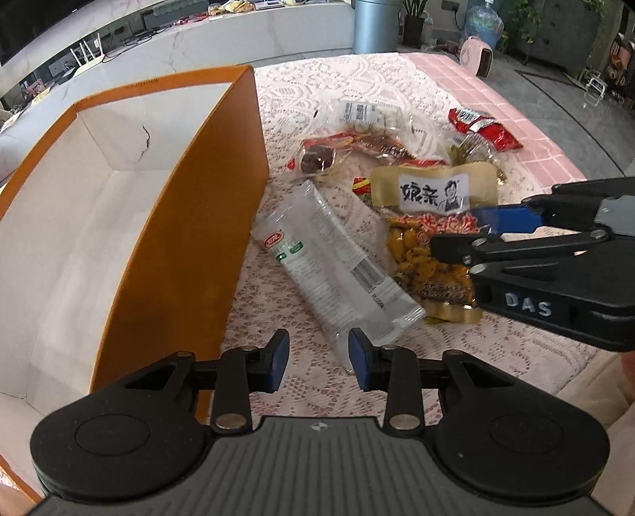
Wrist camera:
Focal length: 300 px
The orange box @ 189,222 is at a depth of 5.4 in.
Point 399,375 and point 402,105 sit about 14.5 in from each other.
Point 158,139 lies at roughly 9.5 in from the camera.
